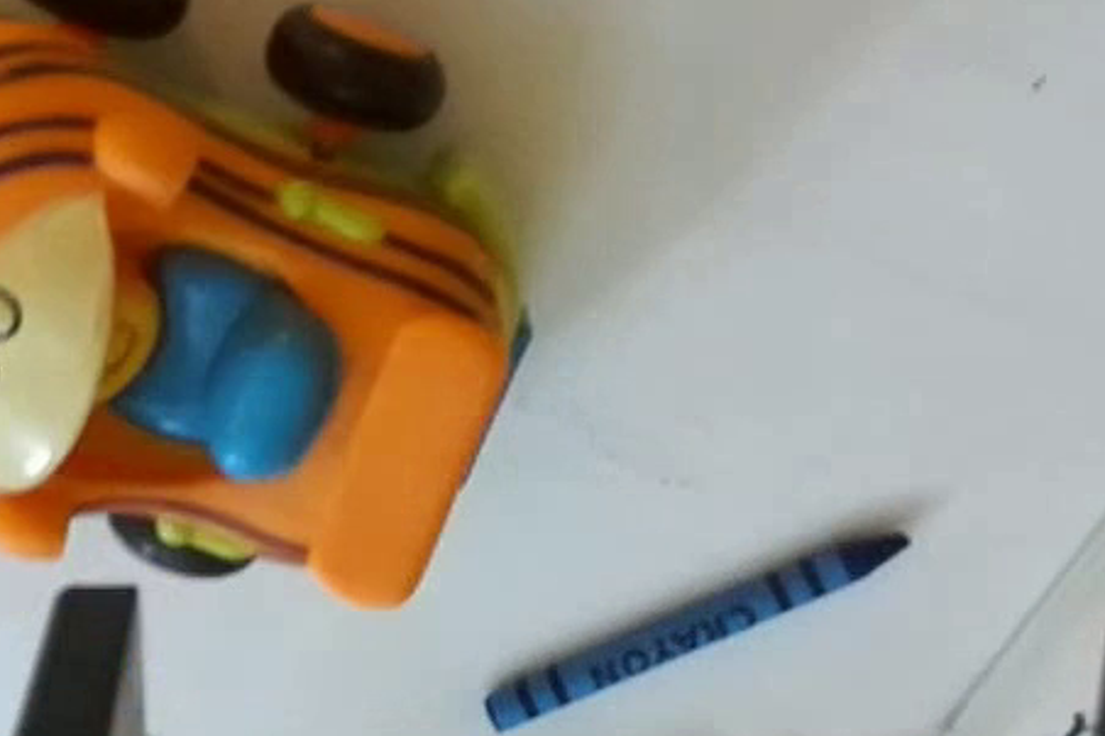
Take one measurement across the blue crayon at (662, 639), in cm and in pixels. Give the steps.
Actual size ≈ 8.5 cm
Opposite edges: (486, 714), (906, 538)
Size in the image = sqrt((906 - 486)^2 + (714 - 538)^2) = 455 px
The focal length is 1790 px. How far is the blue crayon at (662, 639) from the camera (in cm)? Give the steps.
Depth = focal length * actual size / size in the image = 1790 * 8.5 / 455 = 33.4 cm
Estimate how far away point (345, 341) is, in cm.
26.6
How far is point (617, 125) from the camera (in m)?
0.30
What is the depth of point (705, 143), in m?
0.30
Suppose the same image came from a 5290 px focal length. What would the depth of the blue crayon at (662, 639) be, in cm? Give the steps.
Depth = focal length * actual size / size in the image = 5290 * 8.5 / 455 = 98.8 cm
